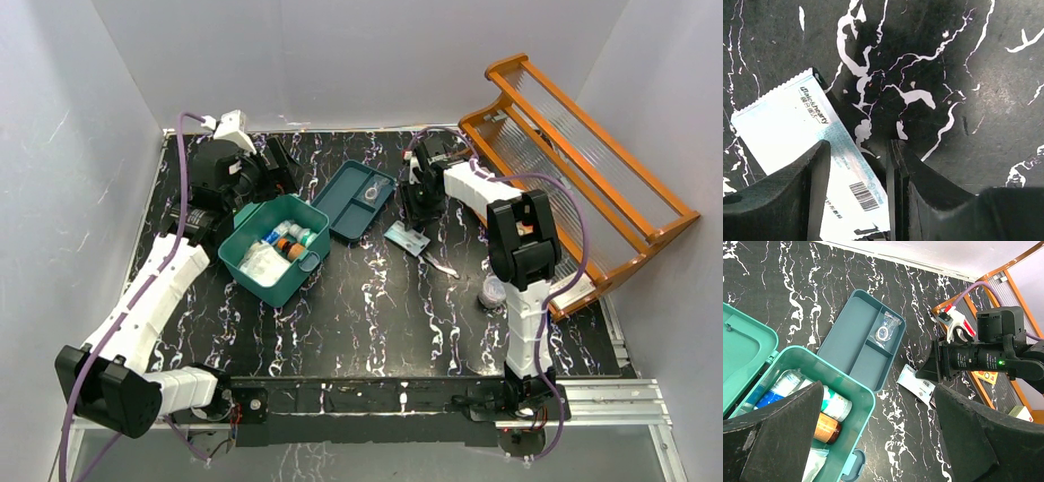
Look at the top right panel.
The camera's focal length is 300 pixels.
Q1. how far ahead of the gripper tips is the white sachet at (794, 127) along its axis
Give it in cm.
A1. Approximately 1 cm

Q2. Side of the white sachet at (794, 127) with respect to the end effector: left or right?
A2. Left

